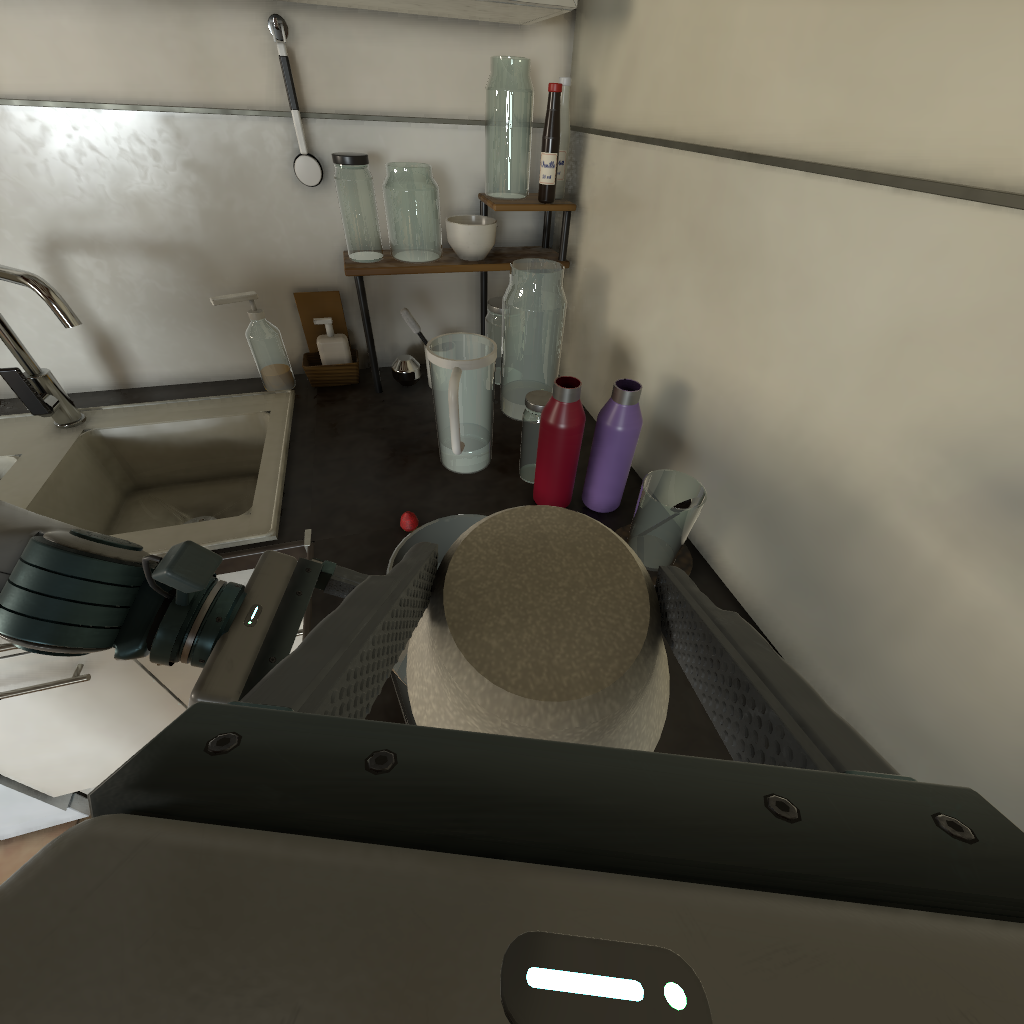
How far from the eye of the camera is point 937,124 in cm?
36.3

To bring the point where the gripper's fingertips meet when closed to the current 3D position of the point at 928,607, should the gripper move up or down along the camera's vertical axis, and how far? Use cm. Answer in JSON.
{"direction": "down", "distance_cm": 6.0}

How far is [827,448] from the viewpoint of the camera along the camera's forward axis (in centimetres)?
49.3

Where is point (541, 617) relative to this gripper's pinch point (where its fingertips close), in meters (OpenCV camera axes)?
(-0.004, 0.012, -0.028)

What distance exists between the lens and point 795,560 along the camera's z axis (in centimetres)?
55.9

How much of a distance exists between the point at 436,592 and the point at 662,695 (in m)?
0.11

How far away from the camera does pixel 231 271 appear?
95.9 cm

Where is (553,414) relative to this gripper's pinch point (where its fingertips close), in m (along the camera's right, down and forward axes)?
(0.048, -0.180, 0.470)

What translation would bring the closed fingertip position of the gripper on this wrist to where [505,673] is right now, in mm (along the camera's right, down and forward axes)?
(-18, 27, -46)

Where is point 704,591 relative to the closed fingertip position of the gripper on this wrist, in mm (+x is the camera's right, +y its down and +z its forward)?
(282, 92, 476)

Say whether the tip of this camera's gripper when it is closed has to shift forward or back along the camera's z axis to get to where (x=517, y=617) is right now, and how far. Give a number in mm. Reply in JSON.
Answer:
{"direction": "back", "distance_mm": 29}

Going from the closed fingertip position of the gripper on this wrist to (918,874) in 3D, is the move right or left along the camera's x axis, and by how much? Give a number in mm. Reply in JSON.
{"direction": "right", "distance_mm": 36}

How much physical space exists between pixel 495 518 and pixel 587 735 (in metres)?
0.10

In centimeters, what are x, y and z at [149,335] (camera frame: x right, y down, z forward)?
(-81.7, -39.8, 99.4)

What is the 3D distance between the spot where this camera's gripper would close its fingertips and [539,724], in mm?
69

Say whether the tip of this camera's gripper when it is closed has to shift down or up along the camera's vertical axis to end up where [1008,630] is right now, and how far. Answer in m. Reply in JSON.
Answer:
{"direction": "down", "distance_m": 0.068}

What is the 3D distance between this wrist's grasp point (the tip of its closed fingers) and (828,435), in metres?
0.46

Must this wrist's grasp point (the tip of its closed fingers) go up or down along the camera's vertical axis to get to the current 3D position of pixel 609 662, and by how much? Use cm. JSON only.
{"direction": "down", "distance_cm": 2.5}

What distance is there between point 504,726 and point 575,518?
0.10 metres

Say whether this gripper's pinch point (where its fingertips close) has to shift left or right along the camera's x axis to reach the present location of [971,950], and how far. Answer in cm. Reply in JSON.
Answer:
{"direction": "right", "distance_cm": 3.3}
